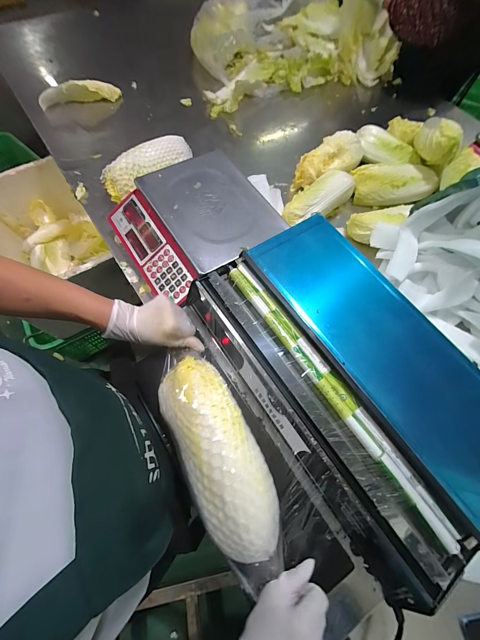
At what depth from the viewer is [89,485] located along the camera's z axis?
0.637 ft

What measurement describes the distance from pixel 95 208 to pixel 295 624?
0.847 m

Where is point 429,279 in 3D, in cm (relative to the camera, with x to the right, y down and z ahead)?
(42.4, -9.1, 60.9)

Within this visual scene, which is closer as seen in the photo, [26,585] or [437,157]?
[26,585]

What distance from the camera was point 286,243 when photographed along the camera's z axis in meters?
0.483

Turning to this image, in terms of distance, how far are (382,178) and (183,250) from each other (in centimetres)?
56.6

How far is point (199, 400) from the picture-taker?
349 mm

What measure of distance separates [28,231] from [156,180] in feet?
2.801

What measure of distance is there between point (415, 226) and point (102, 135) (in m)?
0.937

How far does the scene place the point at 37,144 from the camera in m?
1.996

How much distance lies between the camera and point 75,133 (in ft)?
2.803

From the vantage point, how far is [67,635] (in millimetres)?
150

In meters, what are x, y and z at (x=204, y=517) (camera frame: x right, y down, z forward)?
(-0.042, 0.228, 0.316)

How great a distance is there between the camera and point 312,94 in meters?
0.991

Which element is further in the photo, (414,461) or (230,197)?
(230,197)

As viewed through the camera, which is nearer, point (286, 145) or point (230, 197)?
point (230, 197)

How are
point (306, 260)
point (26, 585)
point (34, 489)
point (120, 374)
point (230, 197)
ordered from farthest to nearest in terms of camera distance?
point (230, 197) → point (306, 260) → point (120, 374) → point (34, 489) → point (26, 585)

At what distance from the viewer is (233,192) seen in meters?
0.598

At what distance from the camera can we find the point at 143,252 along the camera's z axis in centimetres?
60.3

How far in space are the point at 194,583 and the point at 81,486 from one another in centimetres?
102.3

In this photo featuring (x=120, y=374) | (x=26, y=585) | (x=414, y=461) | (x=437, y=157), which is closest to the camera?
(x=26, y=585)

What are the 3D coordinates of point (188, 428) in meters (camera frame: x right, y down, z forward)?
(-0.064, 0.134, 0.338)

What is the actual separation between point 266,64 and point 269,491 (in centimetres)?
127.7
